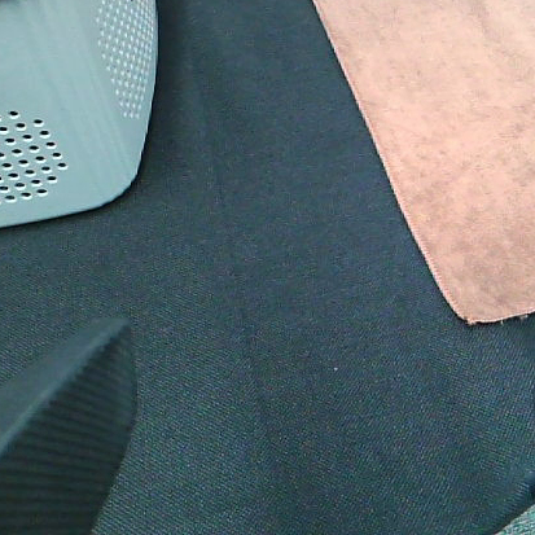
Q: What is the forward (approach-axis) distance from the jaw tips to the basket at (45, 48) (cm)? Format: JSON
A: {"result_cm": 24.9}
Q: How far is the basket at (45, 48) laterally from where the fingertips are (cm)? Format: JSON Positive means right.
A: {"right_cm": -15.0}
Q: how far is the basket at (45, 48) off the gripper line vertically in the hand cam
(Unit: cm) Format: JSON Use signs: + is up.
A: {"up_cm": 2.4}
